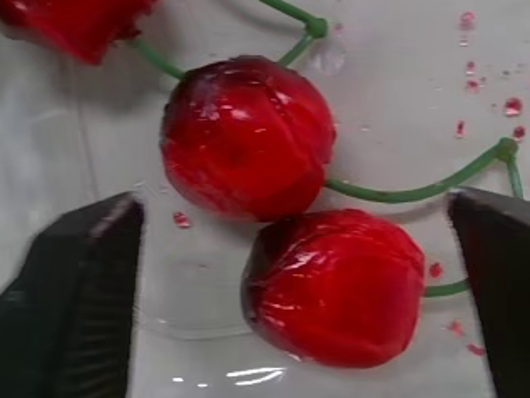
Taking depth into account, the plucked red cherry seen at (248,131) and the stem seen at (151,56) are 31 mm apart.
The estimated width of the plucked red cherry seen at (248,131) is 30 mm.
